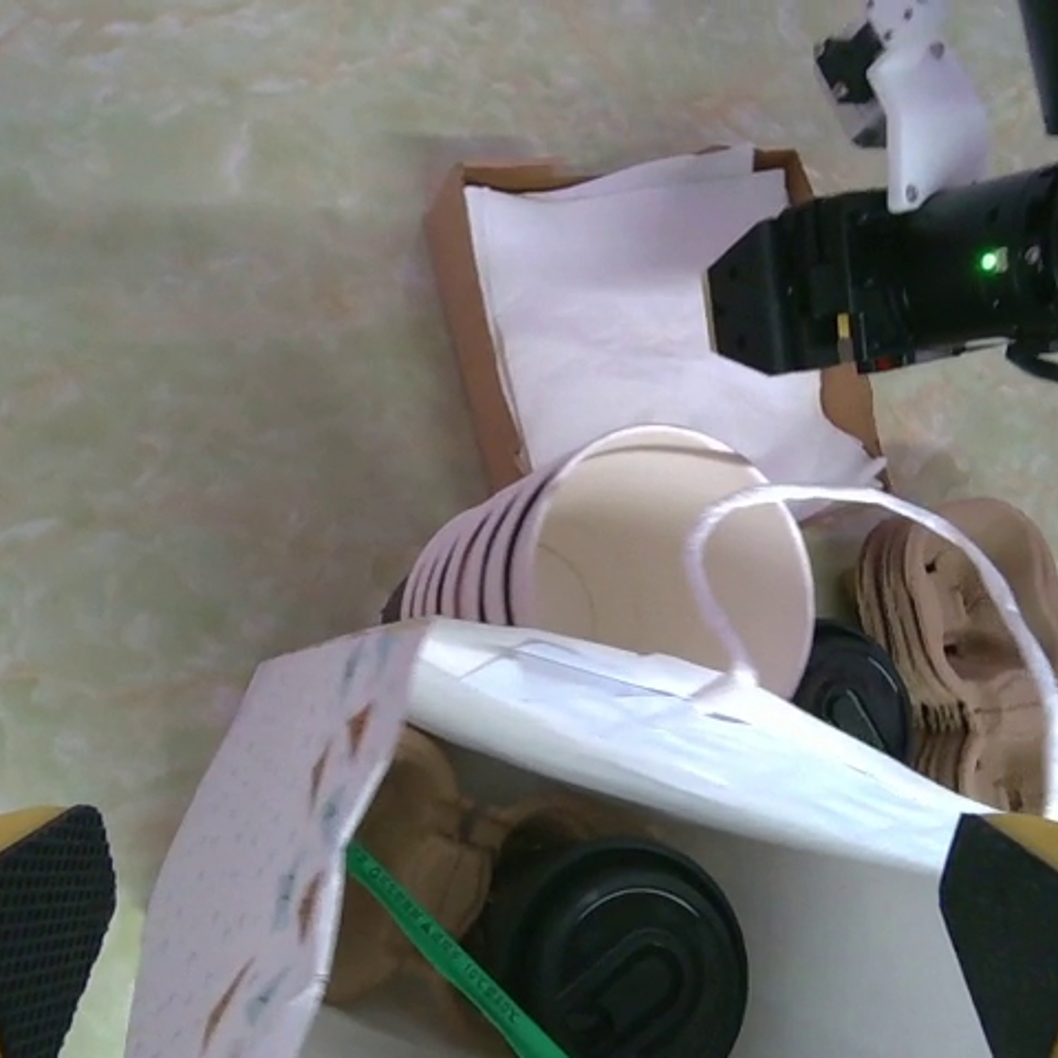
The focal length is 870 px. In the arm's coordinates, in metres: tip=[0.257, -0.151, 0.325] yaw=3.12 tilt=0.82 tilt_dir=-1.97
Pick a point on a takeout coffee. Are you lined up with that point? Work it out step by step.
Takeout coffee: at (613, 959)
Spot straight below the gripper: (261, 750)
Error right in the image ≈ 0.102 m
Error up in the image ≈ -0.062 m
Image right, in the arm's axes = (cos(yaw), sin(yaw)) = (cos(3.12), sin(3.12)) = (-1.000, 0.022)
Image up, in the arm's axes = (-sin(yaw), cos(yaw)) = (-0.022, -1.000)
Move = error right × image right + error up × image up = 0.102 × (-1.000, 0.022) + (-0.062) × (-0.022, -1.000) = (-0.101, 0.064) m
Goal = tip + move = (0.257, -0.151) + (-0.101, 0.064) = (0.156, -0.087) m
Length of the move = √((-0.101)² + 0.064²) = 0.120 m
Lined up (within 0.02 m)? 0.120 ≥ 0.02, so no
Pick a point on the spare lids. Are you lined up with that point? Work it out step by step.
Spare lids: at (862, 679)
Spot straight below the gripper: (261, 750)
Error right in the image ≈ 0.244 m
Error up in the image ≈ 0.034 m
Image right, in the arm's axes = (cos(yaw), sin(yaw)) = (cos(3.12), sin(3.12)) = (-1.000, 0.022)
Image up, in the arm's axes = (-sin(yaw), cos(yaw)) = (-0.022, -1.000)
Move = error right × image right + error up × image up = 0.244 × (-1.000, 0.022) + 0.034 × (-0.022, -1.000) = (-0.245, -0.029) m
Goal = tip + move = (0.257, -0.151) + (-0.245, -0.029) = (0.012, -0.180) m
Length of the move = √((-0.245)² + (-0.029)²) = 0.247 m
Lined up (within 0.02 m)? 0.247 ≥ 0.02, so no
